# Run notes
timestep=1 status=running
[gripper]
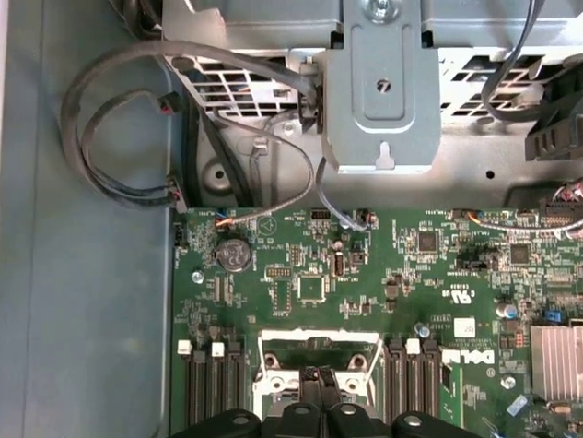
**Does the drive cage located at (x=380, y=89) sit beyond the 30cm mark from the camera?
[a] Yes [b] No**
b

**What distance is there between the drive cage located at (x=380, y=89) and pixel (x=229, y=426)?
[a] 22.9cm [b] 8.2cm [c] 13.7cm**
c

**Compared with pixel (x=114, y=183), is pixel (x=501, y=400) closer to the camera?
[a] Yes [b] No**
b

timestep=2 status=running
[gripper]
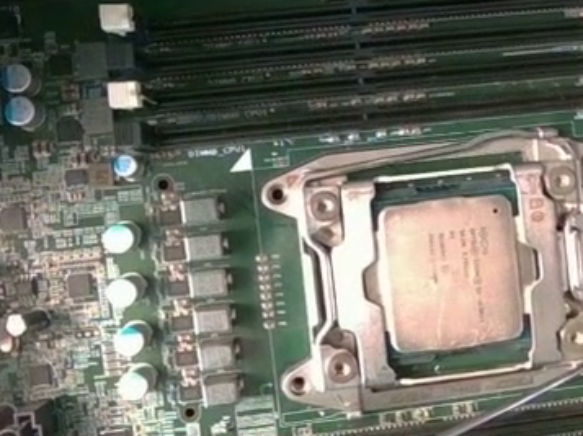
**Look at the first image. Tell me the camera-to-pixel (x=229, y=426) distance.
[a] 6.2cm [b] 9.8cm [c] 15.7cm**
b

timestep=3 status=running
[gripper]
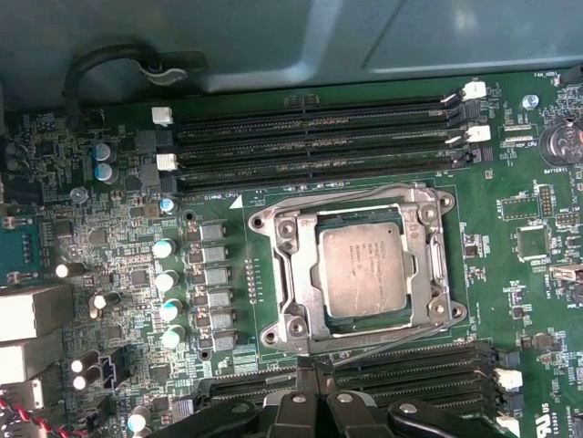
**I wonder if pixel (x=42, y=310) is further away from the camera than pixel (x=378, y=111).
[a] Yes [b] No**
b

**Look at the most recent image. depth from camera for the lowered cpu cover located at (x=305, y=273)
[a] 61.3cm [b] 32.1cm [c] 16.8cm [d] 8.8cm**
c

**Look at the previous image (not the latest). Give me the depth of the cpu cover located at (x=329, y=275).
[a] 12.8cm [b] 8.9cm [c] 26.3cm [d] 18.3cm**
d

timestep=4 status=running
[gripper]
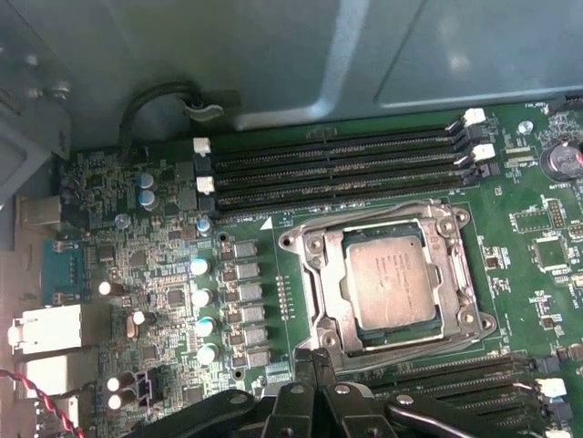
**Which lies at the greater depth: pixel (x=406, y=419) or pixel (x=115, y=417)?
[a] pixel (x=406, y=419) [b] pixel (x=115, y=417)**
b

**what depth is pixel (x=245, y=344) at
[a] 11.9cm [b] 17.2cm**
b

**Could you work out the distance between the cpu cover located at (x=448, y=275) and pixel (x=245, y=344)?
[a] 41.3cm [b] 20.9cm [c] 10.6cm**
c

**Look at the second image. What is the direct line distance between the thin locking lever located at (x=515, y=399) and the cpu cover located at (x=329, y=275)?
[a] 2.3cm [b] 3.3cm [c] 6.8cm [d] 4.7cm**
c

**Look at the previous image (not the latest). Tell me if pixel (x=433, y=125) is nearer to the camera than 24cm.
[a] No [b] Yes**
b

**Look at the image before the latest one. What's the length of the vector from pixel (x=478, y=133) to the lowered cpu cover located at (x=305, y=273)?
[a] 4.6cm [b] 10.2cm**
b

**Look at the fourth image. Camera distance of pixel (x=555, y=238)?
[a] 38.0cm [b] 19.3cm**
b

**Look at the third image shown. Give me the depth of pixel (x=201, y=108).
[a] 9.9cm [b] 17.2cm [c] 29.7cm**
b

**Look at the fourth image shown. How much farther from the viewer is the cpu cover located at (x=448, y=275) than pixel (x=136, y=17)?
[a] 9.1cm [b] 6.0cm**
b

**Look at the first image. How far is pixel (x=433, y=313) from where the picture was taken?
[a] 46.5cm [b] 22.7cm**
b

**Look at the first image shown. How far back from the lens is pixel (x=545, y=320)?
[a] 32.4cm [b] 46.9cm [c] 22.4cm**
c

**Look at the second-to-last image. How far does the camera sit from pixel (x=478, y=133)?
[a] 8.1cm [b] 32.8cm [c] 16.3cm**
c

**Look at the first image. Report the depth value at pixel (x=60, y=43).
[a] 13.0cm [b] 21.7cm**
a

